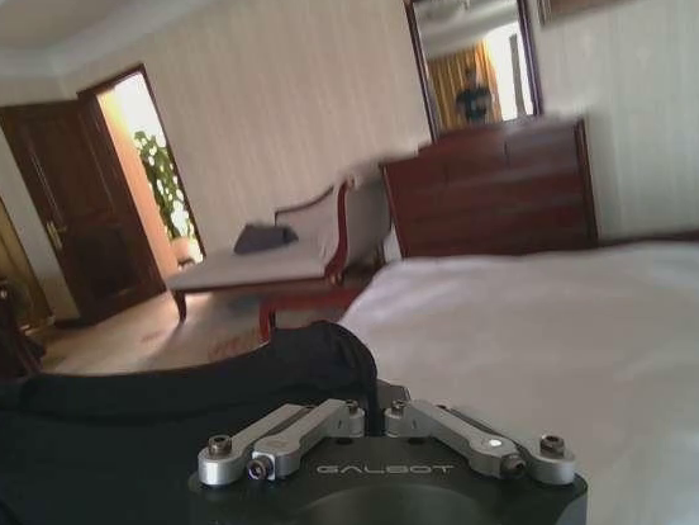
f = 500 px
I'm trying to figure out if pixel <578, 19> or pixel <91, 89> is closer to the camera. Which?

pixel <578, 19>

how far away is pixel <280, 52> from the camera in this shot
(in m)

around 3.67 meters

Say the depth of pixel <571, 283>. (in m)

around 1.15 meters

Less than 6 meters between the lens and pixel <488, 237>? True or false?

true

